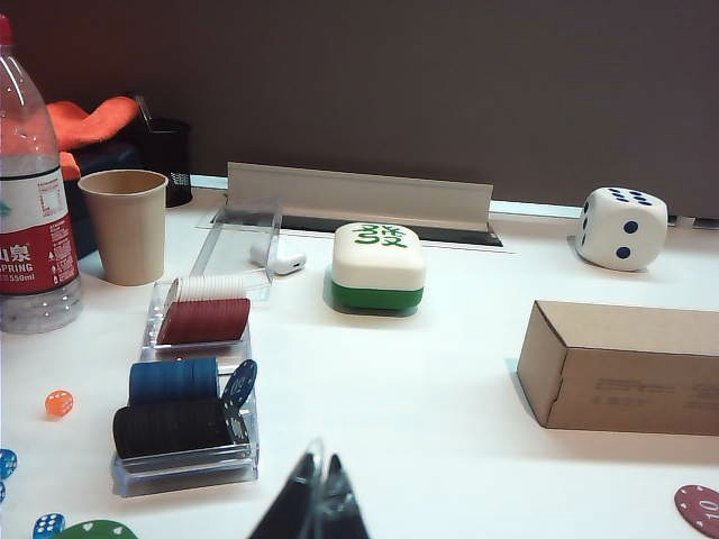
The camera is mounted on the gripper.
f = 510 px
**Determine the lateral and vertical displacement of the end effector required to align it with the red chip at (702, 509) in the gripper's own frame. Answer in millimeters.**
206 mm to the right, then 192 mm down

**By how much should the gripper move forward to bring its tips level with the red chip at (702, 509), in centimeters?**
13.3 cm

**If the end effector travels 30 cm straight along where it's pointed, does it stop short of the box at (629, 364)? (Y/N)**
N

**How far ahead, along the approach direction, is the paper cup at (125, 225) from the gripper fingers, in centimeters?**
34.8 cm

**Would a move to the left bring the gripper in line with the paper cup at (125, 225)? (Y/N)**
Y

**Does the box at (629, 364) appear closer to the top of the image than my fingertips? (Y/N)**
Y

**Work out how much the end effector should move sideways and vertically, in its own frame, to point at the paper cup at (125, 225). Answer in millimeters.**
209 mm to the left, then 104 mm down

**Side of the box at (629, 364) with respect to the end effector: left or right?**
Right

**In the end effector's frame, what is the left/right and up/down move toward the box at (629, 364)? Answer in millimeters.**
179 mm to the right, then 138 mm down

